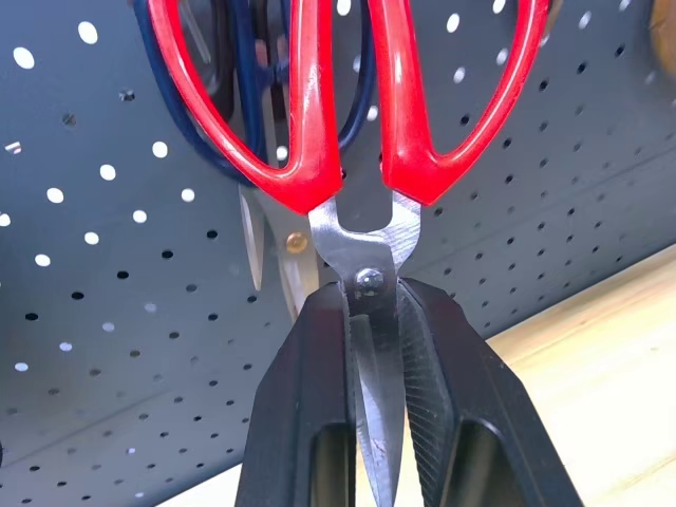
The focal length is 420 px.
depth of point 596,44 - 0.213m
point 126,480–point 90,98 distance - 0.262m
point 411,153 to point 596,44 straight line - 0.193m
camera depth of point 499,97 - 0.091m
